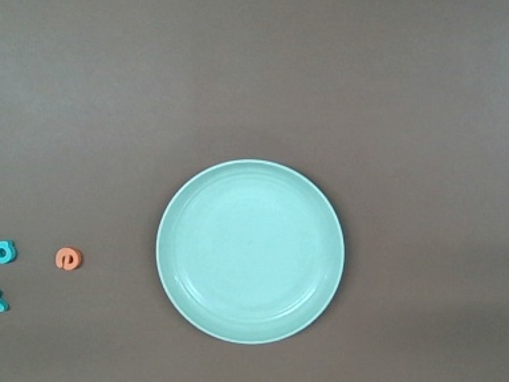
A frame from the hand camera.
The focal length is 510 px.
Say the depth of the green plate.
approx. 22 in
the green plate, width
approx. 8 in
